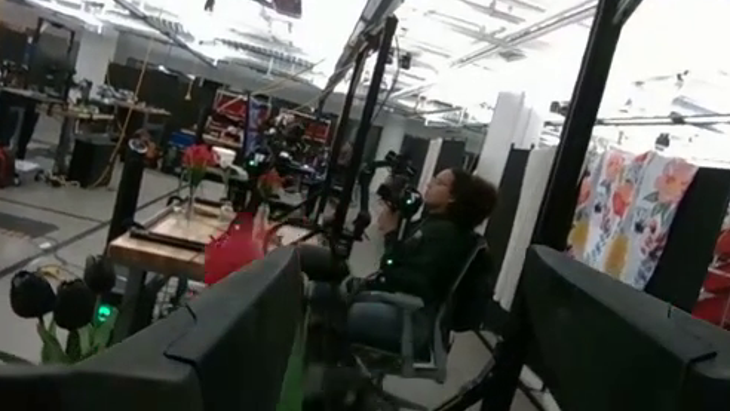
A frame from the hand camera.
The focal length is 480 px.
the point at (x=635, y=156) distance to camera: 2.96 m
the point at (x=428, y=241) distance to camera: 2.21 m
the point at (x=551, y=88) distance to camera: 4.69 m
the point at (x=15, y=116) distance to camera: 4.88 m
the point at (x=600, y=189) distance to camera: 3.26 m
